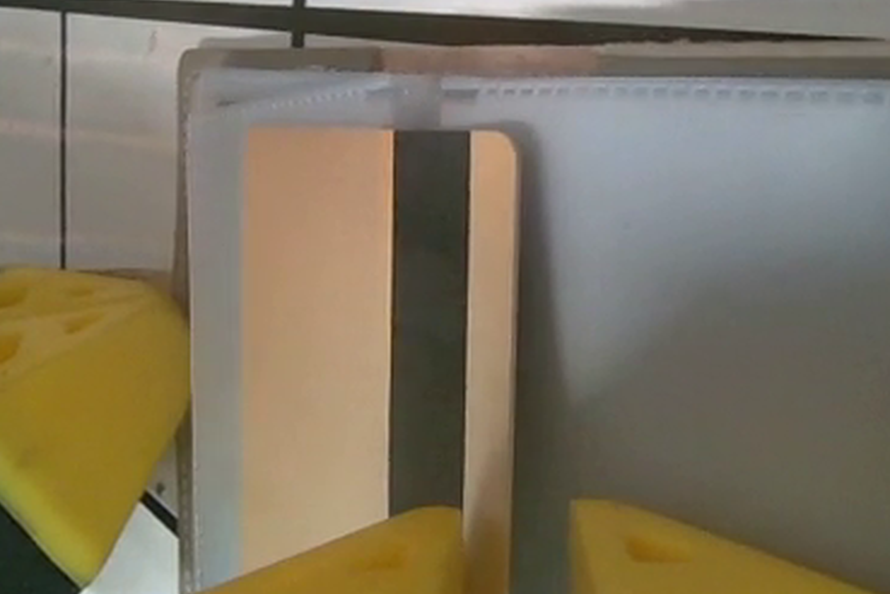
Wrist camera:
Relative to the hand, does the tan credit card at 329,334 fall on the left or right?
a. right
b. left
b
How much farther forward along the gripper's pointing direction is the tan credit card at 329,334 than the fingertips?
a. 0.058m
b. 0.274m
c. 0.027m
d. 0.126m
c
